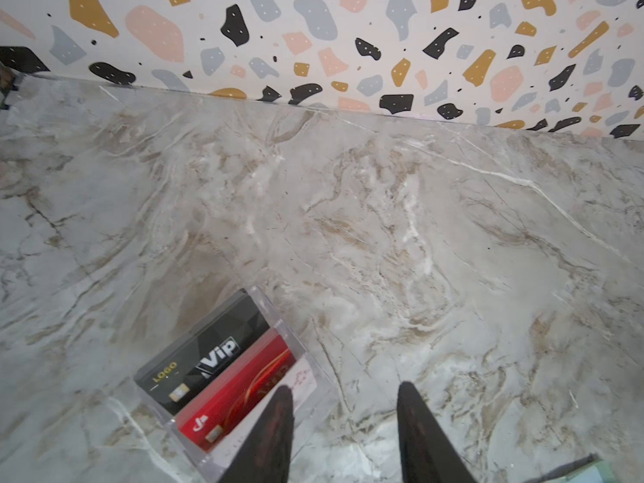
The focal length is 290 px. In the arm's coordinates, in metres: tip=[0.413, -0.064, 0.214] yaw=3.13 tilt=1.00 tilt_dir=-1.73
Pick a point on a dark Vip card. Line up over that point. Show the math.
Dark Vip card: at (195, 359)
Going straight down, the gripper lands at: (291, 412)
Gap right in the image ~ -0.075 m
Gap up in the image ~ 0.031 m
Image right, in the arm's axes = (cos(yaw), sin(yaw)) = (cos(3.13), sin(3.13)) = (-1.000, 0.012)
Image up, in the arm's axes = (-sin(yaw), cos(yaw)) = (-0.012, -1.000)
Move = gap right * image right + gap up * image up = -0.075 * (-1.000, 0.012) + 0.031 * (-0.012, -1.000) = (0.075, -0.032) m
New position = tip + move = (0.413, -0.064) + (0.075, -0.032) = (0.488, -0.096) m
Length of the move = sqrt(0.075**2 + (-0.032)**2) = 0.082 m
Lined up before moving (within 0.02 m)? 0.082 >= 0.02, so no
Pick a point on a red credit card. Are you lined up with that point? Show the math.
Red credit card: at (221, 406)
Going straight down, the gripper lands at: (291, 412)
Gap right in the image ~ -0.054 m
Gap up in the image ~ 0.004 m
Image right, in the arm's axes = (cos(yaw), sin(yaw)) = (cos(3.13), sin(3.13)) = (-1.000, 0.012)
Image up, in the arm's axes = (-sin(yaw), cos(yaw)) = (-0.012, -1.000)
Move = gap right * image right + gap up * image up = -0.054 * (-1.000, 0.012) + 0.004 * (-0.012, -1.000) = (0.054, -0.005) m
New position = tip + move = (0.413, -0.064) + (0.054, -0.005) = (0.467, -0.069) m
Length of the move = sqrt(0.054**2 + (-0.005)**2) = 0.054 m
Lined up (within 0.02 m)? 0.054 >= 0.02, so no
